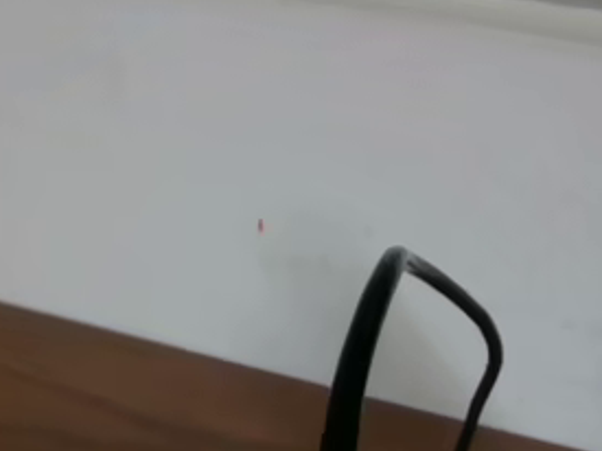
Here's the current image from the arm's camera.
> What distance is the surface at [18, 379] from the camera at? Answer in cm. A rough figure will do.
66
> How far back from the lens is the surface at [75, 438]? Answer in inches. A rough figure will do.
24
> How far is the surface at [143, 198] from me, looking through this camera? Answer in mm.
591
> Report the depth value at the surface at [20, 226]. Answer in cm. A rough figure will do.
66
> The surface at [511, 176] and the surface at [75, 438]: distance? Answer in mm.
420
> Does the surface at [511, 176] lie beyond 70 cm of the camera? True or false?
false
